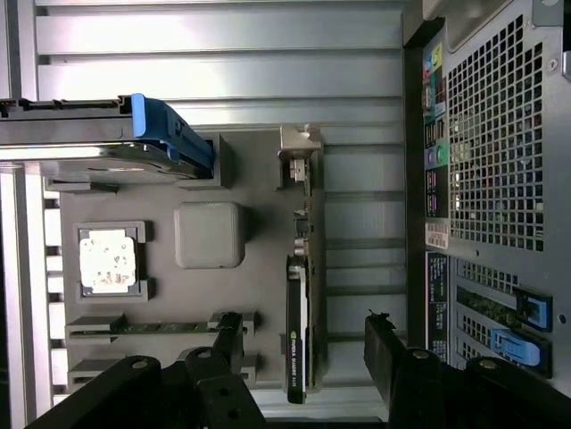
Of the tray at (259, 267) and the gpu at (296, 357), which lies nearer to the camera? gpu
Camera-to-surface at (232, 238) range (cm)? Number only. 15.1
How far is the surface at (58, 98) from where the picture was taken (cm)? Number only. 29.5
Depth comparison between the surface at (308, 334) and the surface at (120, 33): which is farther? surface at (120, 33)
